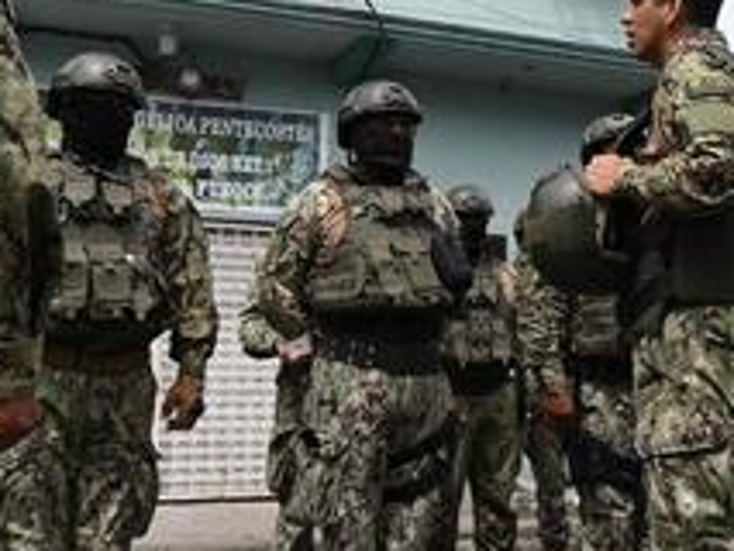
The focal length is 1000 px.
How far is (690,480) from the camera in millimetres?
2498

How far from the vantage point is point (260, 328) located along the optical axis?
4.38 m

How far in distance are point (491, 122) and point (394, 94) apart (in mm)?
4832

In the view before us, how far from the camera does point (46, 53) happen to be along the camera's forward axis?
7.61 meters

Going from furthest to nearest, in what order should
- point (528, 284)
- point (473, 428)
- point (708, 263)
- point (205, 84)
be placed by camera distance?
point (205, 84) → point (473, 428) → point (528, 284) → point (708, 263)

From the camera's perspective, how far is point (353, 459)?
133 inches

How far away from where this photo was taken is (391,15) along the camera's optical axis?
7.77 m

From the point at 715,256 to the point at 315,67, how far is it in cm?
608

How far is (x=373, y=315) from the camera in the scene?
3473 millimetres

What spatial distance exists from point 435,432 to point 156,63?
5170 millimetres

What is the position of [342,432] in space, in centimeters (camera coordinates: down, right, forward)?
(52, -7, 341)

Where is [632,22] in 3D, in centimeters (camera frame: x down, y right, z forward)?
(-75, 79, 287)

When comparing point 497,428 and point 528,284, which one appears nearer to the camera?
point 528,284

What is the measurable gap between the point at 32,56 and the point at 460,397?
170 inches

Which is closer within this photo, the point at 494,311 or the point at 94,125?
the point at 94,125

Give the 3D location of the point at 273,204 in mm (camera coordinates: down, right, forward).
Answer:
(-579, -719, 8050)

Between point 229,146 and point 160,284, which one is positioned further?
point 229,146

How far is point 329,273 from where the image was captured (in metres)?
3.56

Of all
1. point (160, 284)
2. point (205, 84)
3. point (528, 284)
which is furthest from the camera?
point (205, 84)

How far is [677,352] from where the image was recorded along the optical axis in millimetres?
2592

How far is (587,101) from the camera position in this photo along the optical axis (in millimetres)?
8803

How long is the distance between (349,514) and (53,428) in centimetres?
98

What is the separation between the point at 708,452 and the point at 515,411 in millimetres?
3040
